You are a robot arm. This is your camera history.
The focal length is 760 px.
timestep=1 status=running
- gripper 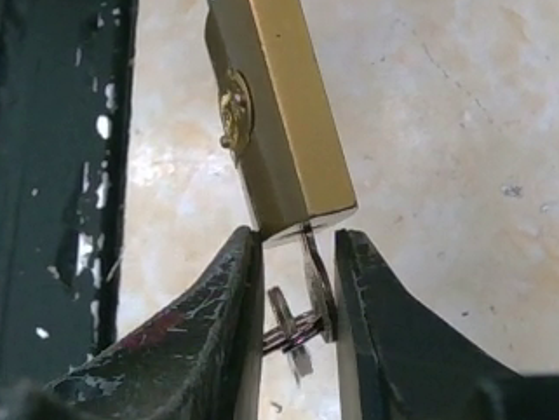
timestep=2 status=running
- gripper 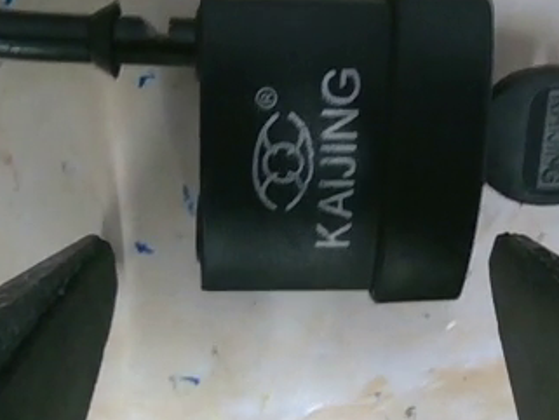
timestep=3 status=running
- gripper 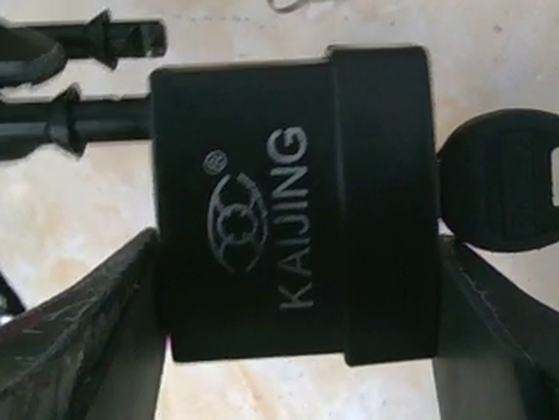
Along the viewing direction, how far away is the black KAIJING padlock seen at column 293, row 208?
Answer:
approx. 12.3 cm
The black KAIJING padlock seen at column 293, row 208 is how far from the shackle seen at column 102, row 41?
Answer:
approx. 6.1 cm
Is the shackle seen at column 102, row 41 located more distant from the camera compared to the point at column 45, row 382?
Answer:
yes
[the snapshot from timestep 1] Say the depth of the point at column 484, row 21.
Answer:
approx. 32.7 cm
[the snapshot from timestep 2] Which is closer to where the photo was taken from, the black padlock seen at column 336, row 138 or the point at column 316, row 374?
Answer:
the black padlock seen at column 336, row 138
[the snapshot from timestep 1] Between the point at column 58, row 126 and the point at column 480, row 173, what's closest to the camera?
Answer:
the point at column 480, row 173
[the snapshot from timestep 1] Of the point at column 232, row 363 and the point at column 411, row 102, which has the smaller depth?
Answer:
the point at column 232, row 363
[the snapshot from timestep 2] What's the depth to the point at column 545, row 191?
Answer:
approx. 13.7 cm
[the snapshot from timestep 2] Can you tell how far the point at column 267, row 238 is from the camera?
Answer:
approx. 12.9 cm
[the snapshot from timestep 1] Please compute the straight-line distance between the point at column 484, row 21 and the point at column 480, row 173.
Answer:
approx. 7.4 cm
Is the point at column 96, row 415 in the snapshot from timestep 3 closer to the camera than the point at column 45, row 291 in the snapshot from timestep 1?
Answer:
yes
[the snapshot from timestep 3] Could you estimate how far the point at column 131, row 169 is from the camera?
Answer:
approx. 28.5 cm
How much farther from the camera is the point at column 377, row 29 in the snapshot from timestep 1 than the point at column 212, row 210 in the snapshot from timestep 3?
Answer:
21.4 cm
